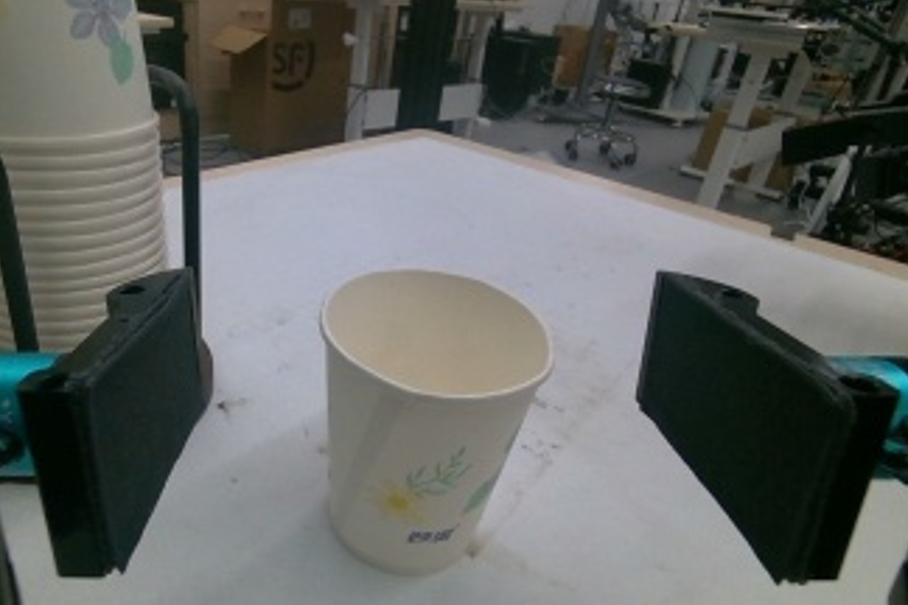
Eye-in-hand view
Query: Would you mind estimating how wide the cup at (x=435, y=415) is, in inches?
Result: Close to 2.2 in.
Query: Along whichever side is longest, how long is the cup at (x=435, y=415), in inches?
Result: About 3.8 in.
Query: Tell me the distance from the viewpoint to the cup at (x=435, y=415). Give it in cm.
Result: Its depth is about 15.6 cm.
